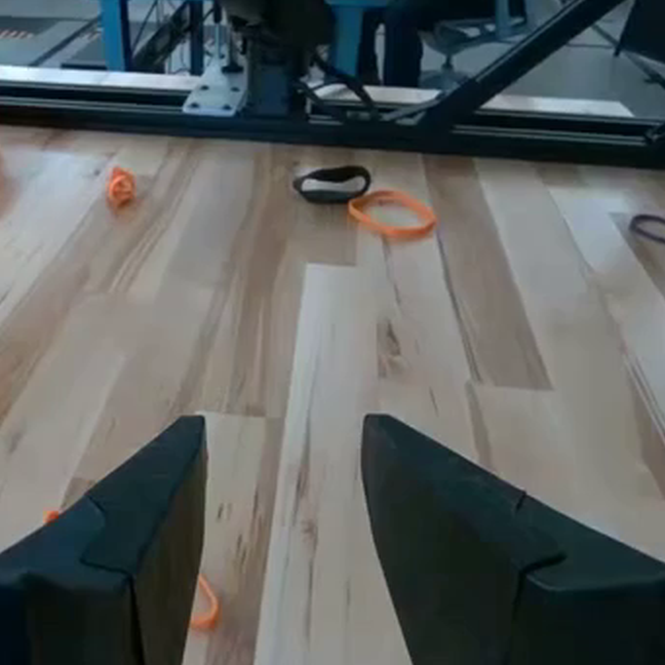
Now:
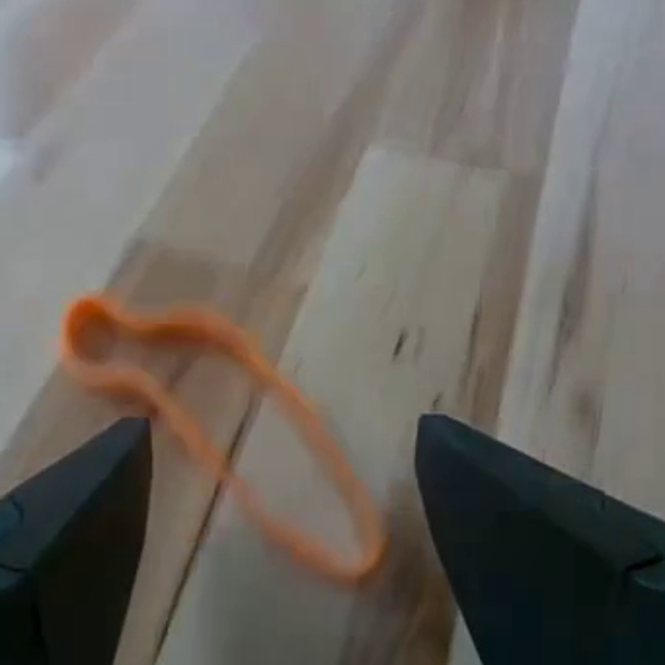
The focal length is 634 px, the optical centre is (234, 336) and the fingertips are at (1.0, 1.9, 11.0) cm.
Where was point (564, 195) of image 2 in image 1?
[295, 429]
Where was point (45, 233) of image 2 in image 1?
[20, 481]
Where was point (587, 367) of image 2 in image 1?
[311, 511]
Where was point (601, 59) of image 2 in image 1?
[310, 352]
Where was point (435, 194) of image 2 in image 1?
[231, 434]
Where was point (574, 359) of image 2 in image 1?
[304, 508]
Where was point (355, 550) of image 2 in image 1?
[206, 608]
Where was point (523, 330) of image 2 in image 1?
[279, 497]
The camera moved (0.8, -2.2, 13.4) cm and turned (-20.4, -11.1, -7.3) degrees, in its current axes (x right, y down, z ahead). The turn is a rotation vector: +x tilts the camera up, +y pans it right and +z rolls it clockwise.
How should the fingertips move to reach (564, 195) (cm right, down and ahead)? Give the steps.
In image 1: (295, 429)
Lens distortion: small
With the camera's turn undone = (295, 429) rotated by (20.4, 11.1, 7.3) degrees = (427, 215)
Disparity in x = 427 - 564 = -137 px
Pixels from centre = 427 - 234 = 193 px
Depth = (focal length × move right - pixels from centre × move ahead) / disparity = (634 × 0.8 - 193 × 13.4) / (-137) = (507.2 - 2586.2) / (-137) = -2079 / (-137) = 15.2 cm
Right of the camera = (x - centre x) × depth / focal length = (564 - 234) × 15.2 / 634 = 7.9 cm
Down from the camera = (y - centre y) × depth / focal length = (195 - 336) × 15.2 / 634 = -3.4 cm
From the fingertips = (right, down, depth) - fingertips = (7.9, -3.4, 15.2) - (1.0, 1.9, 11.0) = (6.9, -5.3, 4.2) cm
Is that point where the fingertips would close? no
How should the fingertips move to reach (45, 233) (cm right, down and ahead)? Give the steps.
In image 1: (20, 481)
Lens distortion: small
With the camera's turn undone = (20, 481) rotated by (20.4, 11.1, 7.3) degrees = (151, 232)
Disparity in x = 151 - 45 = 106 px
Pixels from centre = 151 - 234 = -83 px
Depth = (focal length × move right - pixels from centre × move ahead) / disparity = (634 × 0.8 - (-83) × 13.4) / 106 = (507.2 - (-1112.2)) / 106 = 1619.4 / 106 = 15.3 cm
Right of the camera = (x - centre x) × depth / focal length = (45 - 234) × 15.3 / 634 = -4.6 cm
Down from the camera = (y - centre y) × depth / focal length = (233 - 336) × 15.3 / 634 = -2.5 cm
From the fingertips = (right, down, depth) - fingertips = (-4.6, -2.5, 15.3) - (1.0, 1.9, 11.0) = (-5.6, -4.4, 4.3) cm
Is that point where the fingertips would close? no
